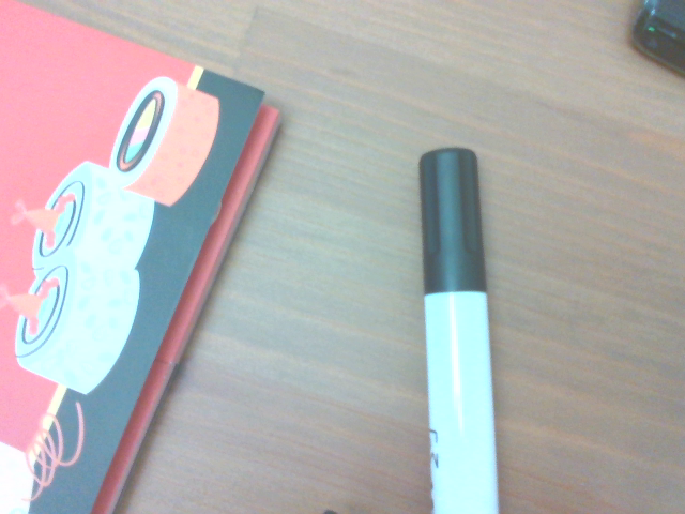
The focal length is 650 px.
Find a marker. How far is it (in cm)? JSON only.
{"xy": [457, 334], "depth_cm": 14.8}
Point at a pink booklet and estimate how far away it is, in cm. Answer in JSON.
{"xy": [134, 149], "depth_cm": 15.3}
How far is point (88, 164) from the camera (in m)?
0.15
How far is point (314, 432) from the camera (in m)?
0.16
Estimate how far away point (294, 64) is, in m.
0.17
